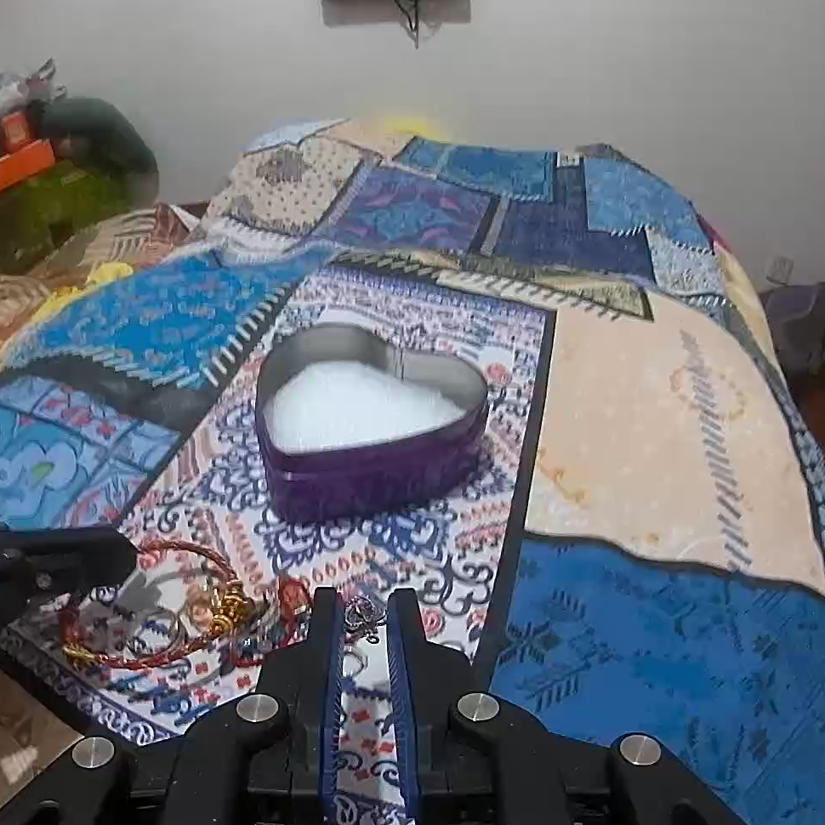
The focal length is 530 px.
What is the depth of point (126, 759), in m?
0.062
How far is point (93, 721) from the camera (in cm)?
13.7
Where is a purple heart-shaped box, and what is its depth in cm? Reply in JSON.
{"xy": [360, 480], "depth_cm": 19.1}
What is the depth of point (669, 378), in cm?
27.4
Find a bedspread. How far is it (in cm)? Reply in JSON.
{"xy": [657, 557], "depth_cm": 18.3}
